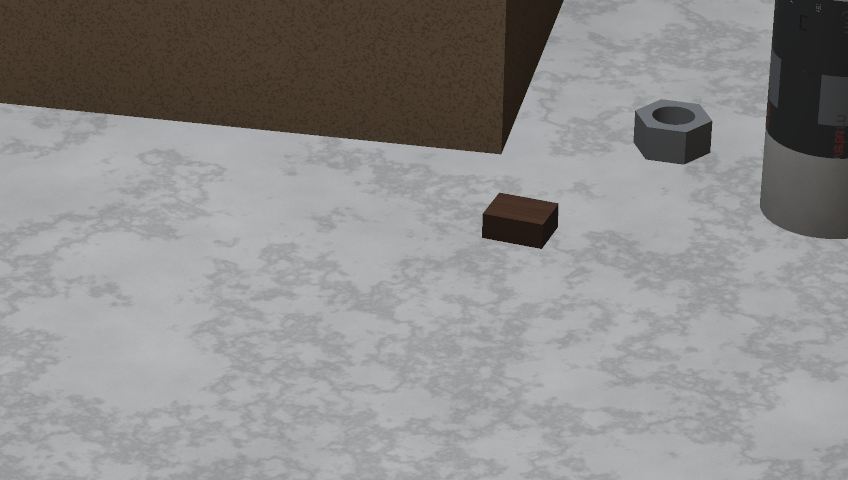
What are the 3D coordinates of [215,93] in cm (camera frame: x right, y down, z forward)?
(-9.9, -6.9, 146.6)

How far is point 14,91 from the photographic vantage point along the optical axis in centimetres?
148.7

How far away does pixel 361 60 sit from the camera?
1443 millimetres

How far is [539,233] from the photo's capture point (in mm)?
1364

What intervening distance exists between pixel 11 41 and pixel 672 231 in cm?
33.4

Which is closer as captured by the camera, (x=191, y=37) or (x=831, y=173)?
(x=831, y=173)

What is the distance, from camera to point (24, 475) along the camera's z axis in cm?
119.4

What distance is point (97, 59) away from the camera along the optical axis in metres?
1.470

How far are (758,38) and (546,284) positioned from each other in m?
0.291

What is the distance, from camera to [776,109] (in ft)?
4.497

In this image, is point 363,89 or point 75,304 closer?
point 75,304

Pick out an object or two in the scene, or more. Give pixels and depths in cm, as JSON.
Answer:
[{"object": "nut", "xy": [672, 131], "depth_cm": 143.8}]

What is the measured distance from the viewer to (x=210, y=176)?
1.425 metres

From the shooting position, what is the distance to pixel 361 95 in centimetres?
145.1

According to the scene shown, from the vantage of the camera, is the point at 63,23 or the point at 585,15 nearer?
the point at 63,23

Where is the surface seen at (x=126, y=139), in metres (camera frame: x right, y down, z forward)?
(-0.140, -0.047, 1.458)

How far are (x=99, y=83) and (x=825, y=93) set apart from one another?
354mm

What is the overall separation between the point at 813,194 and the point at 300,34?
0.829 ft
